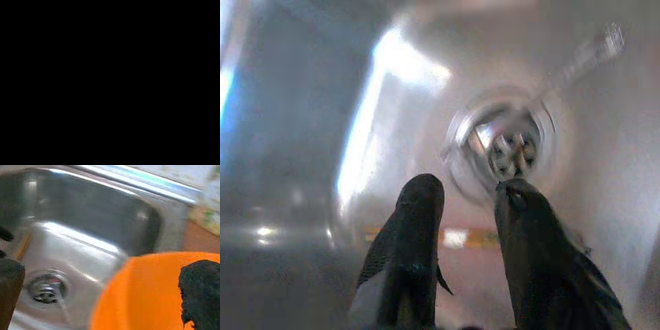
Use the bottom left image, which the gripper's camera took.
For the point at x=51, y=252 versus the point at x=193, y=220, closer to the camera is the point at x=193, y=220.
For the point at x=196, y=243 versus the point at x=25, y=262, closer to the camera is the point at x=196, y=243.
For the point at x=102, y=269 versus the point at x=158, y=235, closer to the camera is the point at x=158, y=235.
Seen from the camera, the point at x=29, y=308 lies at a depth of 43.0 cm.
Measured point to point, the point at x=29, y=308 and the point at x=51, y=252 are 15.1 cm apart.
